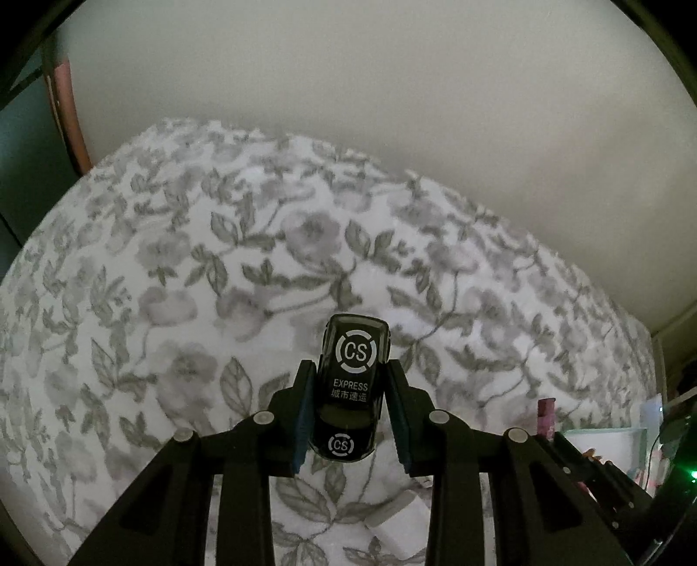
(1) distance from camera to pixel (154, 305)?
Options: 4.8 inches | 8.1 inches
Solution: 8.1 inches
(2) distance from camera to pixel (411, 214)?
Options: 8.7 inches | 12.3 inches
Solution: 12.3 inches
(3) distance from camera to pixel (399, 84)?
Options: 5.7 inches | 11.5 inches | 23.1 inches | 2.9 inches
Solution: 11.5 inches
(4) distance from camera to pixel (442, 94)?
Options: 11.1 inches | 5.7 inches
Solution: 11.1 inches
